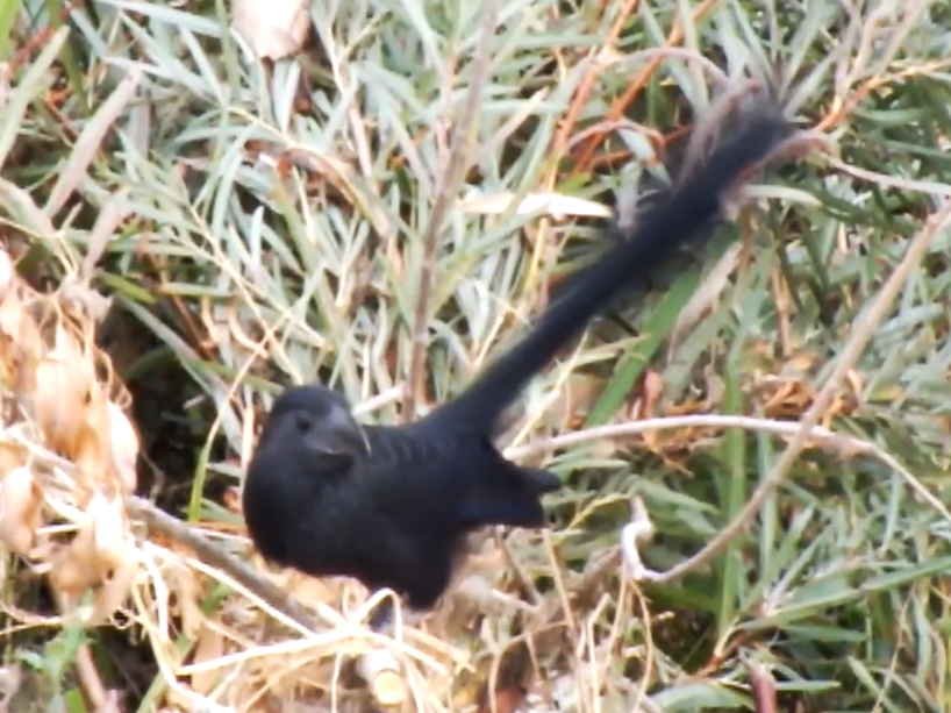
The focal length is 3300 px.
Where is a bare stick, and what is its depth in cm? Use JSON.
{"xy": [221, 560], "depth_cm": 140.7}
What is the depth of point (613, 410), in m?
1.62
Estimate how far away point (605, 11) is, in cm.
171.2
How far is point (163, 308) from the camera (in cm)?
165.4
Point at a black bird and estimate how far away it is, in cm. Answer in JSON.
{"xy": [451, 449], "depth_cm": 156.2}
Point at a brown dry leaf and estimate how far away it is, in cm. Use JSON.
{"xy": [63, 393], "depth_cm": 134.6}
